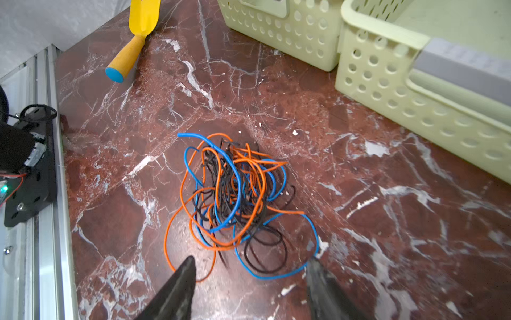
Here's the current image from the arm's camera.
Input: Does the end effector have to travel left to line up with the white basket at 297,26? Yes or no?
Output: No
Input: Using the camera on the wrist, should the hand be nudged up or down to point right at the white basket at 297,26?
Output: Up, toward the white basket at 297,26.
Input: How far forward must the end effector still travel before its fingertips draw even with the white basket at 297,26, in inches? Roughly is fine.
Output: 7in more.
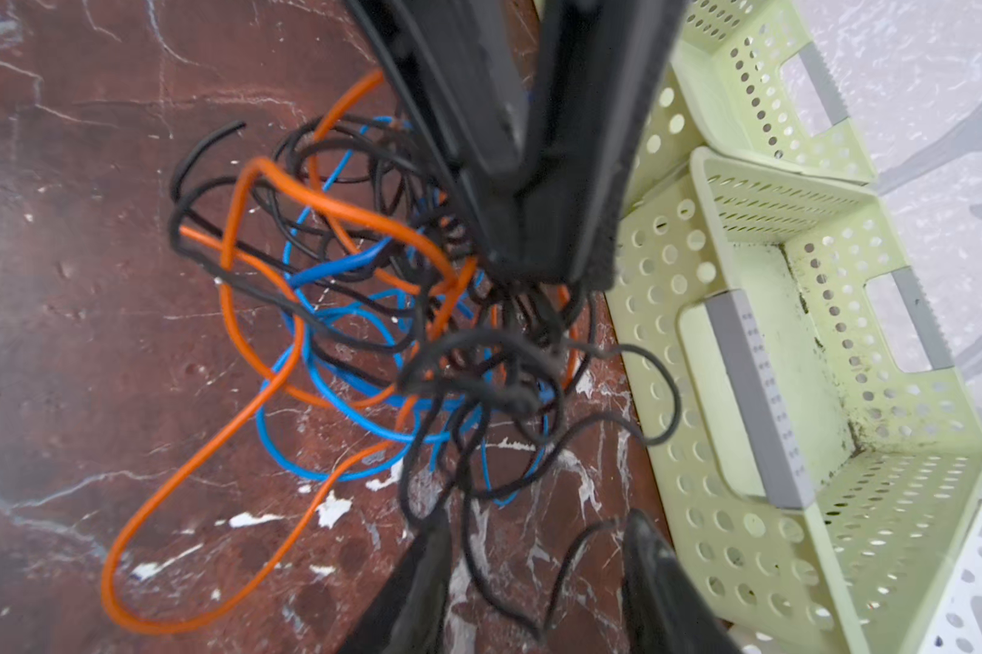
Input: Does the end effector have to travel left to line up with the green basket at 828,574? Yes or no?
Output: No
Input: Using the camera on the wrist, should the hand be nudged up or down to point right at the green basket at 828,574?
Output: Down, toward the green basket at 828,574.
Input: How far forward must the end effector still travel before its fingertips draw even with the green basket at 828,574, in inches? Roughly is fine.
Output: 1in more.
